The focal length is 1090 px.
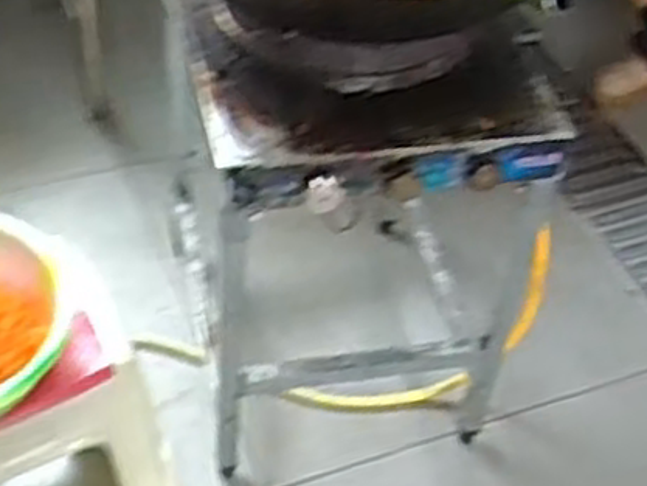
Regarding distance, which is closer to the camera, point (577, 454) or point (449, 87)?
point (449, 87)

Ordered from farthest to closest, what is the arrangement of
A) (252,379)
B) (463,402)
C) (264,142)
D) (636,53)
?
(636,53), (463,402), (252,379), (264,142)

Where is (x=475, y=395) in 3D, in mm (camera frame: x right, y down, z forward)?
(242, 242, 1740)

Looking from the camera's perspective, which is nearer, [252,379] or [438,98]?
[438,98]

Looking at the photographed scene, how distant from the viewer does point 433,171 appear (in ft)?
4.383

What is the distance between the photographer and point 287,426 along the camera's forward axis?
5.782 feet

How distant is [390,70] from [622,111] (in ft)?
4.835

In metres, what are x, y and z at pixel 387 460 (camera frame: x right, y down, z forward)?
(0.102, 0.348, 1.748)

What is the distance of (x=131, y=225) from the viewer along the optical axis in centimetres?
209.0

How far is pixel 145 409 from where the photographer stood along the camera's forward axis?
54.23 inches

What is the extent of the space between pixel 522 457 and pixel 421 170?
2.180ft

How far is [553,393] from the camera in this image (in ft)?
5.935

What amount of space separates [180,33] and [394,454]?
2.449 feet

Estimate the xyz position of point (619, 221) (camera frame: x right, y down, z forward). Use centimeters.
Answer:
(62.0, -4.5, 229.1)

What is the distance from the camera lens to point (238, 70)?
4.597 feet

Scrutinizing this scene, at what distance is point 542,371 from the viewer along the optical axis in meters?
1.815

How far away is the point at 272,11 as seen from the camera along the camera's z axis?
1381 mm

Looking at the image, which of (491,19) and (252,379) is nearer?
(491,19)

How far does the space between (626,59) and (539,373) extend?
113.2 centimetres

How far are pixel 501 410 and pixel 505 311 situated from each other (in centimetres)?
27.7

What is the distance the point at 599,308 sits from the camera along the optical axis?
1870 millimetres

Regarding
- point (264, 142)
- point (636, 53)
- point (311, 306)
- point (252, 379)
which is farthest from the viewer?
point (636, 53)

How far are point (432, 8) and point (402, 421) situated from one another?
72.1 centimetres
